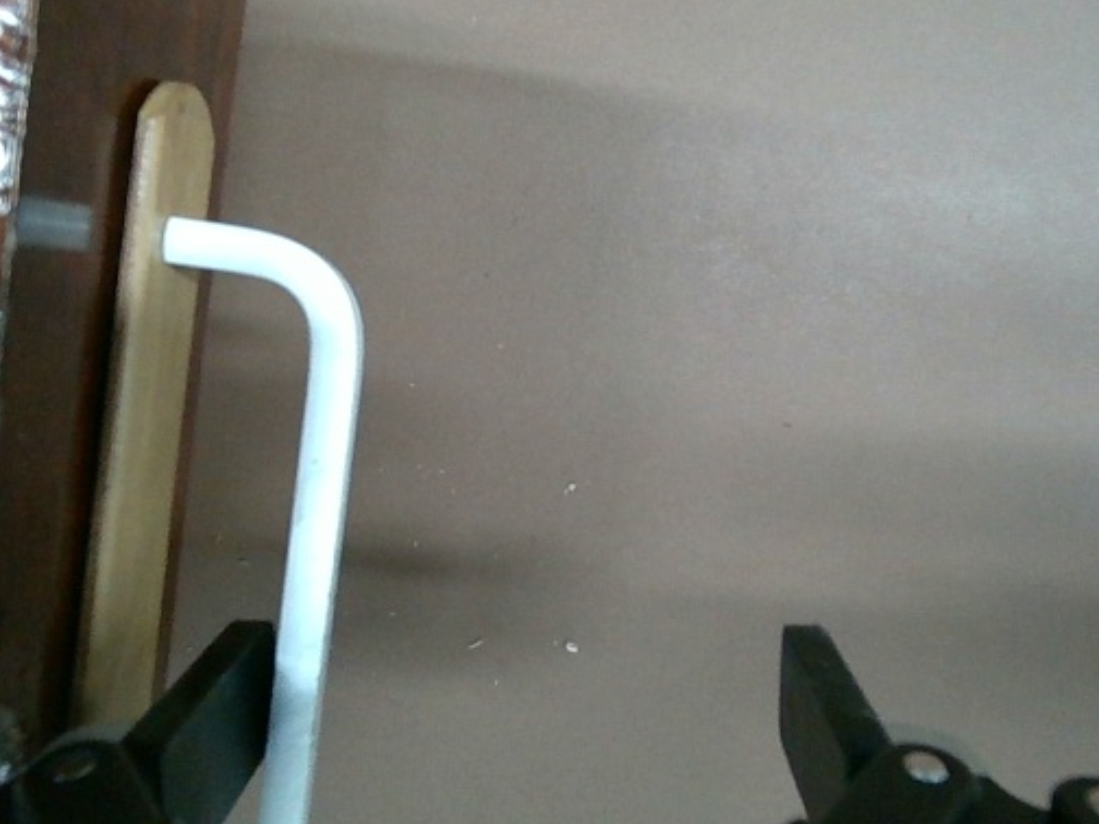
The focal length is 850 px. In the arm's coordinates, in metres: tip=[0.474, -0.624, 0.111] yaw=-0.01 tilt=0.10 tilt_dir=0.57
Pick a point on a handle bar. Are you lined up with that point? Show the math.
Handle bar: at (330, 537)
Where the gripper would land: (524, 524)
Gap right in the picture ≈ -0.031 m
Gap up in the picture ≈ 0.035 m
Picture right, in the arm's axes = (cos(yaw), sin(yaw)) = (cos(-0.01), sin(-0.01)) = (1.000, -0.010)
Picture up, in the arm's axes = (-sin(yaw), cos(yaw)) = (0.010, 1.000)
Move = gap right × picture right + gap up × picture up = -0.031 × (1.000, -0.010) + 0.035 × (0.010, 1.000) = (-0.031, 0.035) m
New position = tip + move = (0.474, -0.624) + (-0.031, 0.035) = (0.443, -0.589) m
Length of the move = √((-0.031)² + 0.035²) = 0.047 m
Lined up (within 0.02 m)? 0.047 ≥ 0.02, so no
